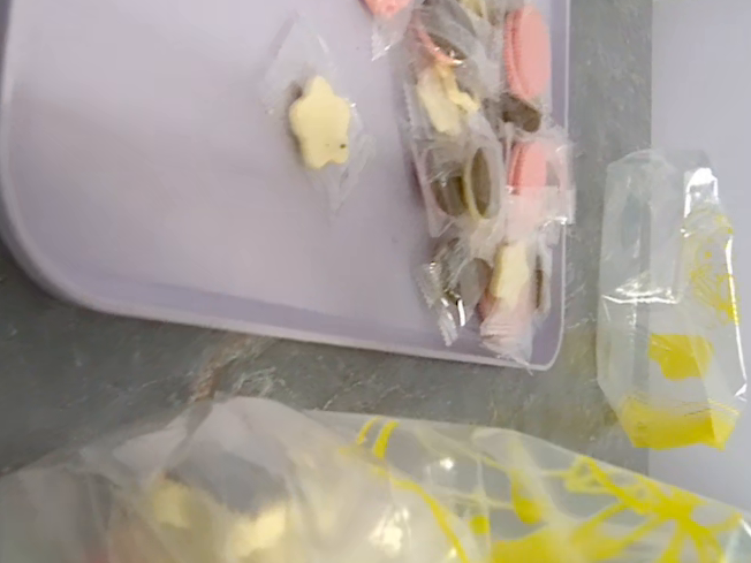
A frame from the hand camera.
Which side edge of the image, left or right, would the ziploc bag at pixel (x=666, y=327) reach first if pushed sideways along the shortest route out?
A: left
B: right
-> B
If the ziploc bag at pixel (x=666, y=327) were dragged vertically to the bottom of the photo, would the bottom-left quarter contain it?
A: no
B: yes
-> A
